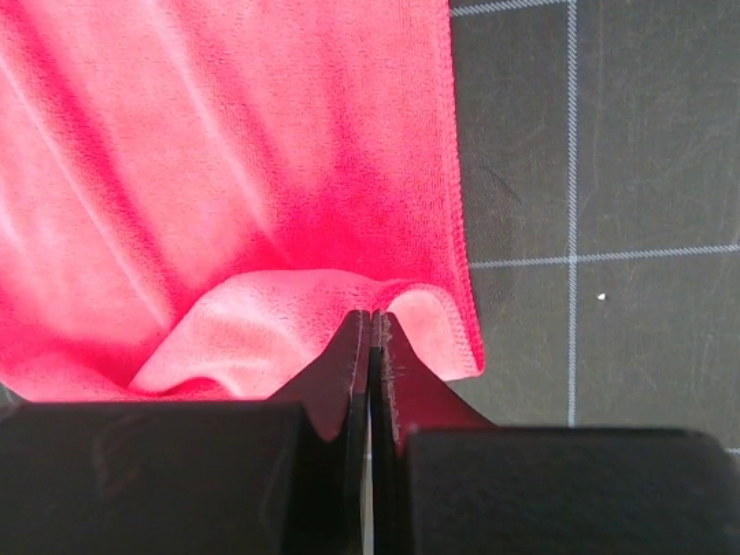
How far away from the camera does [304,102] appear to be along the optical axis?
0.228m

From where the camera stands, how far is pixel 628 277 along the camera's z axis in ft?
0.785

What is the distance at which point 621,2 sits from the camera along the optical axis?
7.79 inches

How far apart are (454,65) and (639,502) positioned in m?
0.211

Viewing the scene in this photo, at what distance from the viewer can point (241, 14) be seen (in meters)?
0.218

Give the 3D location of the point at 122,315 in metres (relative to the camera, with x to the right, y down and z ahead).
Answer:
(-0.129, 0.020, 0.283)

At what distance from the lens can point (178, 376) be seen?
26.8cm

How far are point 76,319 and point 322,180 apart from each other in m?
0.158

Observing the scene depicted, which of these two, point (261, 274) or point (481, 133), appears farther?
point (261, 274)

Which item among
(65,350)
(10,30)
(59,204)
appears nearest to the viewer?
(10,30)

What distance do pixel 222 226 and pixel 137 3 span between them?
0.101m

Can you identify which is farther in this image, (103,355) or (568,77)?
(103,355)

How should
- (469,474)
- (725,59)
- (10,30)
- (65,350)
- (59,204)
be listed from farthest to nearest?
(65,350) > (59,204) > (10,30) > (725,59) > (469,474)

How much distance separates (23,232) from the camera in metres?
0.272

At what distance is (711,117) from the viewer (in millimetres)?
209

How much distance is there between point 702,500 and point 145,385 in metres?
0.279

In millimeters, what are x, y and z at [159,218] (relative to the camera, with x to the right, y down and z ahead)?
(-101, -28, 258)

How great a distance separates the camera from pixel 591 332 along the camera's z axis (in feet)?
0.826

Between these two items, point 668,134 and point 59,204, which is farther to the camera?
point 59,204

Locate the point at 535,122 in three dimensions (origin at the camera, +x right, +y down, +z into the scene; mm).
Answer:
(69, -64, 219)

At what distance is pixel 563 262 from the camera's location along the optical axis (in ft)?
0.790

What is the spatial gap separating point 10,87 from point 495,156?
224 mm

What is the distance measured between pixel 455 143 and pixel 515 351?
106 millimetres
